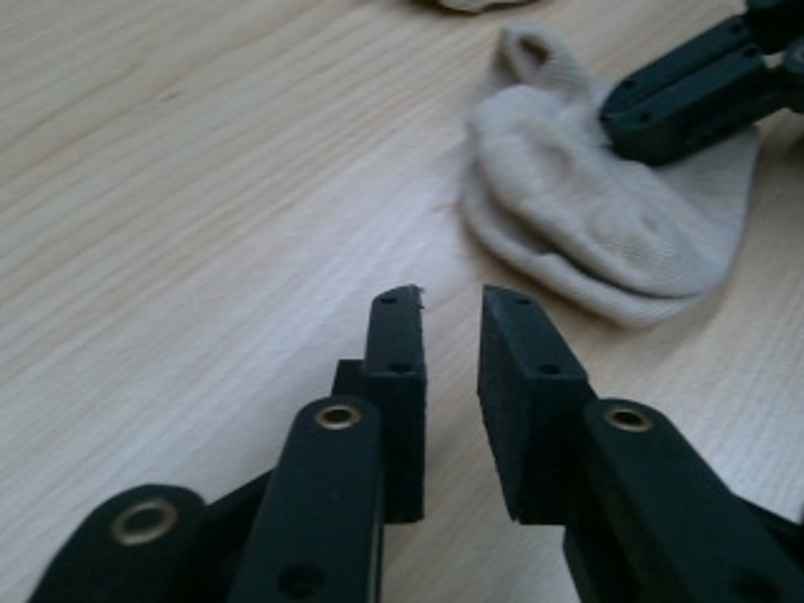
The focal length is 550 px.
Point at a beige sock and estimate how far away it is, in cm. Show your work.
Location: (621, 229)
Edge pixels: (471, 123), (734, 250)
Apparent span = √((734 - 471)² + (250 - 123)²) = 292 px
Physical span ≈ 7.8 cm
Depth = focal length × physical span / apparent span = 550 × 7.8 / 292 = 14.7 cm
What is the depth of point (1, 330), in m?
0.133
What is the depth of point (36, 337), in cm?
13.2
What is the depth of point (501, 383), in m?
0.086
